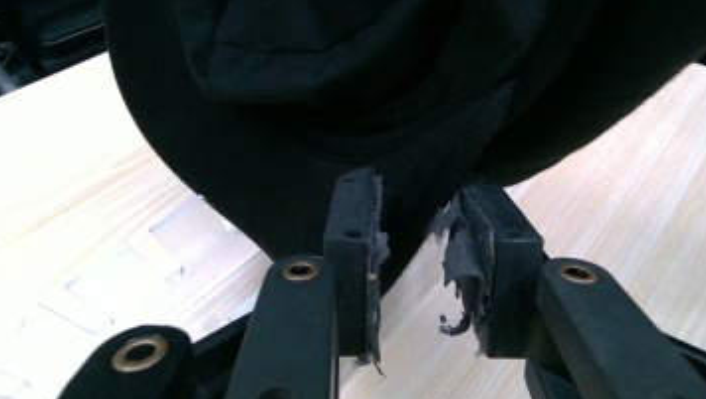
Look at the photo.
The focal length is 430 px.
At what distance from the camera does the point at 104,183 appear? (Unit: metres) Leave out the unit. 0.327
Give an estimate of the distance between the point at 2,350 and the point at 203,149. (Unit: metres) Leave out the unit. 0.171
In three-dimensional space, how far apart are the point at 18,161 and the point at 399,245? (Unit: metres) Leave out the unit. 0.360
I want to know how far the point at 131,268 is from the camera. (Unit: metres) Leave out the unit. 0.276
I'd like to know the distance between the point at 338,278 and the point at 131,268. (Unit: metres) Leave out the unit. 0.239
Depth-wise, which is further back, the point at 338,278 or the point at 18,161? point at 18,161
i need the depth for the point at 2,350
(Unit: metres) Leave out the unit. 0.249
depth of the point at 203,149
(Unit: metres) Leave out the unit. 0.195
